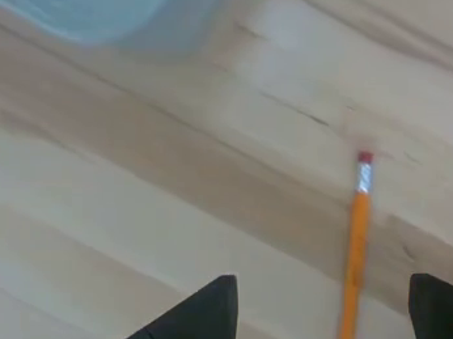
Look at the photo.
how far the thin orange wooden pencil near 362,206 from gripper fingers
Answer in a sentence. Measured at the fingertips, my distance to the thin orange wooden pencil near 362,206 is 11.1 cm.
